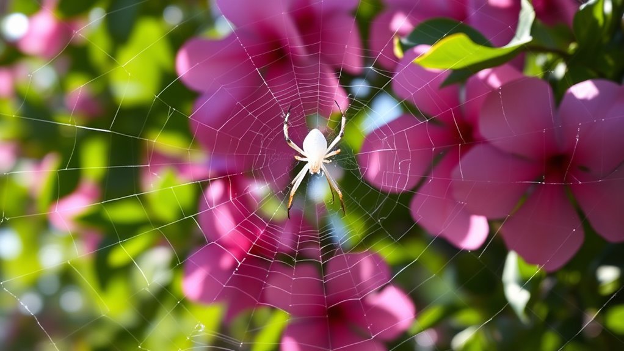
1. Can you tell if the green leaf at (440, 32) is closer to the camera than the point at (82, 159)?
yes
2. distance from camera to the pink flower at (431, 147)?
12.5 inches
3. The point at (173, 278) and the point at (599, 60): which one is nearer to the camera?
the point at (599, 60)
